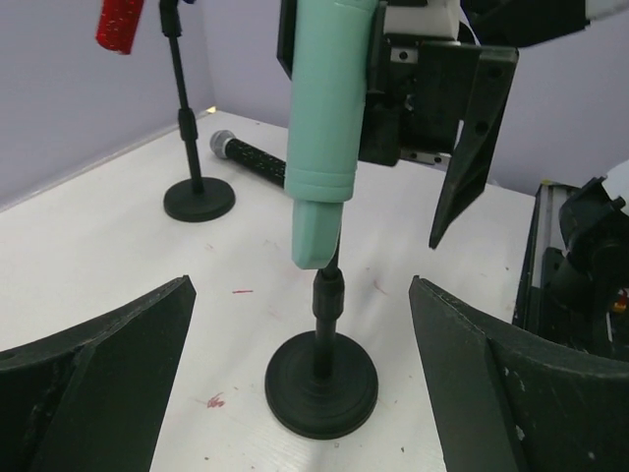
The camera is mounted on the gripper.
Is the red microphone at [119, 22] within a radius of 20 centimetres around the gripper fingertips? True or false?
false

